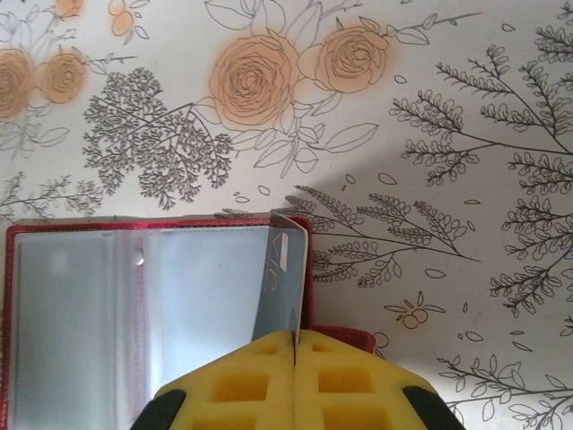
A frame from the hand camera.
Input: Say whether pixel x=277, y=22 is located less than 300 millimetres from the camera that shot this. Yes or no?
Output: yes
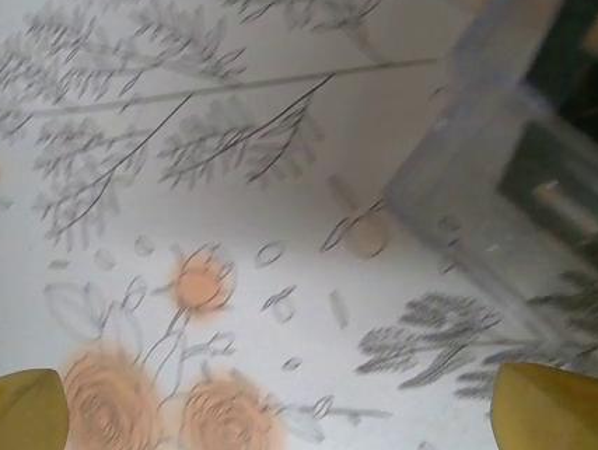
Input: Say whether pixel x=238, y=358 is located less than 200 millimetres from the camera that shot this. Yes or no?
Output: yes
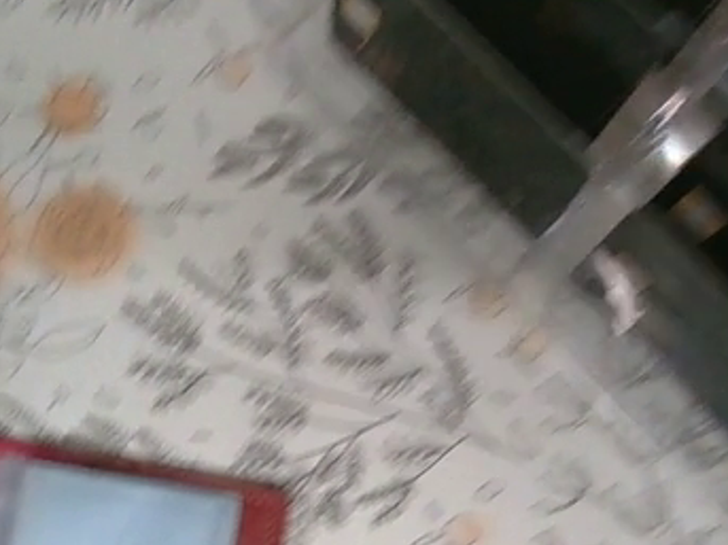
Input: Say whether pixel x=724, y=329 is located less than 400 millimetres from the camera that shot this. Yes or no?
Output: yes
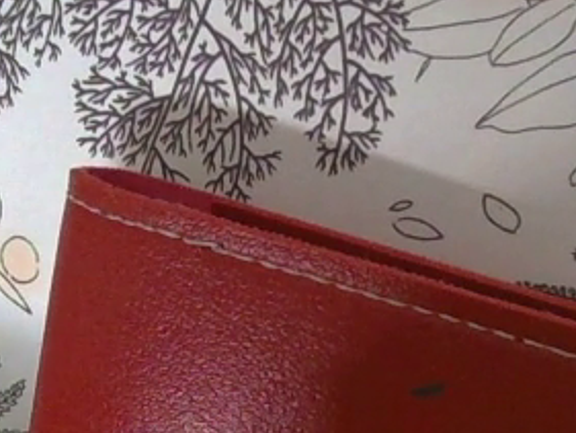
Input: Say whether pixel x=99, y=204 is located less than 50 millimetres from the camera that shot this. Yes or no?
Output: no
